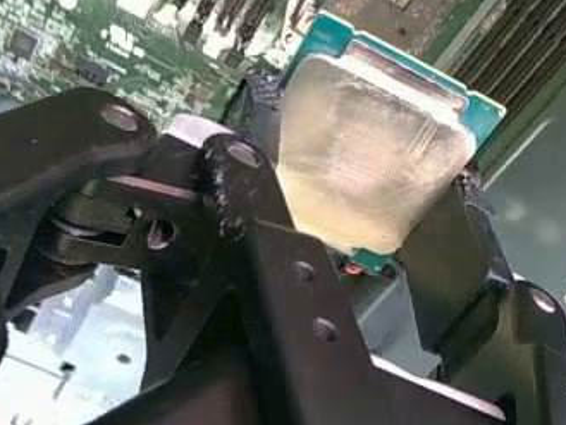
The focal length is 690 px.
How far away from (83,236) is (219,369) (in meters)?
0.036

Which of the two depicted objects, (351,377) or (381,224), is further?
(381,224)

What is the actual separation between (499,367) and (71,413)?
0.280 m

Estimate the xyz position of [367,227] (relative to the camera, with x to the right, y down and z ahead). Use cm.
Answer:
(1.9, 0.4, 15.6)

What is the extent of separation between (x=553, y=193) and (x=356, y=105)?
180 mm

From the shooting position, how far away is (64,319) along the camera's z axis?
0.331 m

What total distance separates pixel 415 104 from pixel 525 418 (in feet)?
0.228

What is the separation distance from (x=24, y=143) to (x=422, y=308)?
3.33 inches

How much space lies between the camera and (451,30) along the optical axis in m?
0.296

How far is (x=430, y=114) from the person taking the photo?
138 mm

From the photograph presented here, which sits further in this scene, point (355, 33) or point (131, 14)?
point (131, 14)

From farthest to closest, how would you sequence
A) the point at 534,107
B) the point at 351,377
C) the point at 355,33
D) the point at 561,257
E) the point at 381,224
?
the point at 534,107 → the point at 561,257 → the point at 381,224 → the point at 355,33 → the point at 351,377

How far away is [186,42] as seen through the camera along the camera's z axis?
308 millimetres

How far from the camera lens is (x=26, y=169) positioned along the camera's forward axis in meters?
0.086

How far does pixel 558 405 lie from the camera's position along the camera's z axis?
8.7 centimetres

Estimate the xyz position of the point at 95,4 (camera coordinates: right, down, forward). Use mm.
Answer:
(-82, -91, 300)

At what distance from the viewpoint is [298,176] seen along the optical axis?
5.85 inches

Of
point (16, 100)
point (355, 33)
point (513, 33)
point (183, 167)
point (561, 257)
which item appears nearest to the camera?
point (183, 167)

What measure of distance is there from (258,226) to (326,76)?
0.052m

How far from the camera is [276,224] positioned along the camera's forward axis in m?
0.099

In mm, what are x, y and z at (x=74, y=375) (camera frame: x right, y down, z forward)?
(-96, 76, 321)

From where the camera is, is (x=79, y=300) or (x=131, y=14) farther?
(x=79, y=300)

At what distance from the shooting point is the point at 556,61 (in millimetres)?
300
